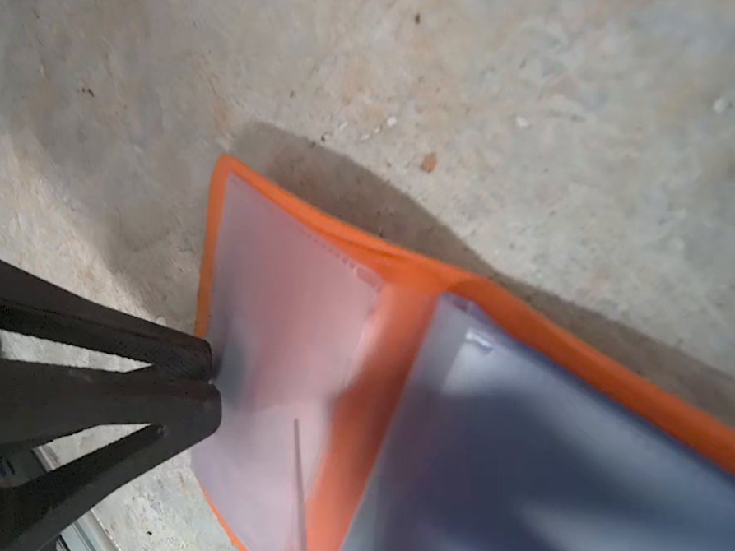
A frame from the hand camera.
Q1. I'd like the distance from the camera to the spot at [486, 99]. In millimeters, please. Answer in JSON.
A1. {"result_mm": 111}

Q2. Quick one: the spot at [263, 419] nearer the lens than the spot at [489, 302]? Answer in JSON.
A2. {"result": false}

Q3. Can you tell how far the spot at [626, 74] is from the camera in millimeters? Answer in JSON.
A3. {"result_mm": 98}

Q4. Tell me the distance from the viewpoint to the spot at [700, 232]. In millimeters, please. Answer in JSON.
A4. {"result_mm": 93}

